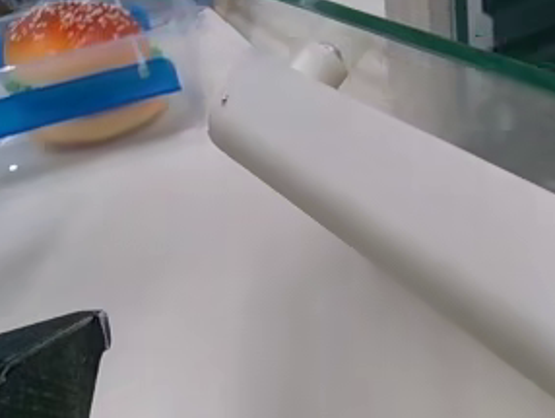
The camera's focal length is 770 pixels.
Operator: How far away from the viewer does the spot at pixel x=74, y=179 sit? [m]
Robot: The camera is 0.468m from the spot at pixel x=74, y=179.
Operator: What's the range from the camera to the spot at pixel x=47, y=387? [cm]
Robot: 8.5cm, roughly.
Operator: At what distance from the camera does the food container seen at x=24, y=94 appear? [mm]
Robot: Roughly 456mm.
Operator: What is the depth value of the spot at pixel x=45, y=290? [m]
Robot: About 0.367m.
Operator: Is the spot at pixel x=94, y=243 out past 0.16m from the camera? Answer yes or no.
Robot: yes
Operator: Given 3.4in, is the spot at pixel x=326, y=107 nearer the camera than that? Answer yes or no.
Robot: no
